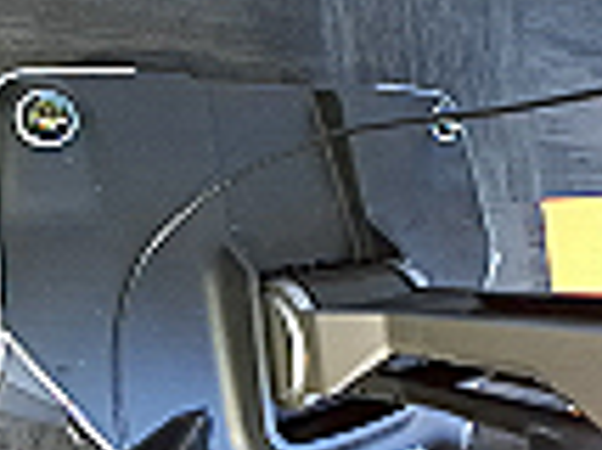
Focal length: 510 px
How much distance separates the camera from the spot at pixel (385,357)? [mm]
417
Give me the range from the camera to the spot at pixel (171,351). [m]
0.486
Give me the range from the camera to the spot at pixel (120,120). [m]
0.511
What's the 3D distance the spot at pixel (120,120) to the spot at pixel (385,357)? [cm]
34.7
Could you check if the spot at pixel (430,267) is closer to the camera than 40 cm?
no
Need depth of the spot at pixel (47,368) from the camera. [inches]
16.8
